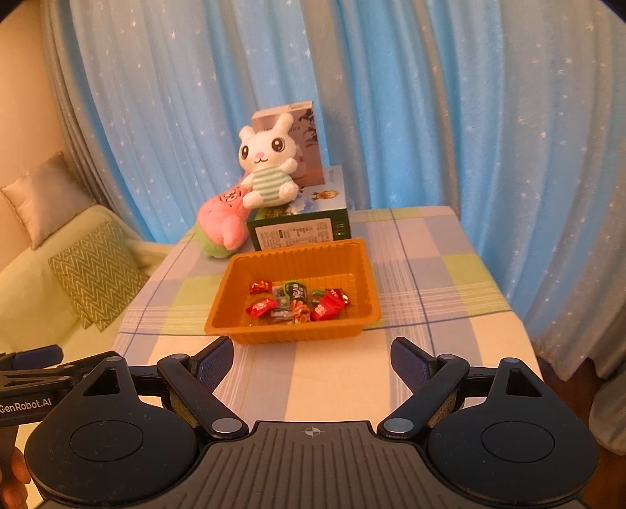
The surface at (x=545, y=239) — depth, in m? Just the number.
0.712
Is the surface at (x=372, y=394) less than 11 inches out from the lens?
No.
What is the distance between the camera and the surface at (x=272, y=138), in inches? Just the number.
20.9
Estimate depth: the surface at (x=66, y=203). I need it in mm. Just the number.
1081
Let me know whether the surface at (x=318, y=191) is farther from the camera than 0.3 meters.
Yes.
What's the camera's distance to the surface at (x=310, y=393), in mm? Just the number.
406
